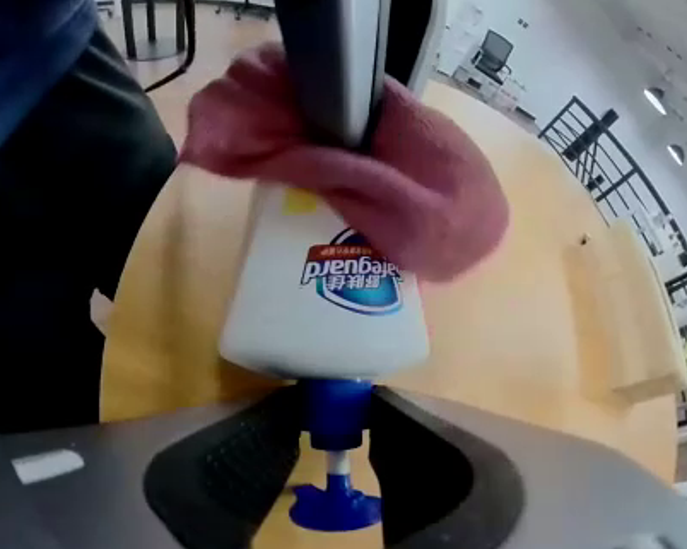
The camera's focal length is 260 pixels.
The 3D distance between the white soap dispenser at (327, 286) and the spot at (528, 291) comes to 231 mm.
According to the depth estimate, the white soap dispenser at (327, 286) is 97 mm from the camera.
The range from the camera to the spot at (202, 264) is 138 mm.
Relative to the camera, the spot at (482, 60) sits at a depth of 2729 mm.
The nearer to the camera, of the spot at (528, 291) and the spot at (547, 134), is the spot at (528, 291).
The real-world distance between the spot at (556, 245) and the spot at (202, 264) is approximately 407 mm.
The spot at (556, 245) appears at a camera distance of 297 mm.
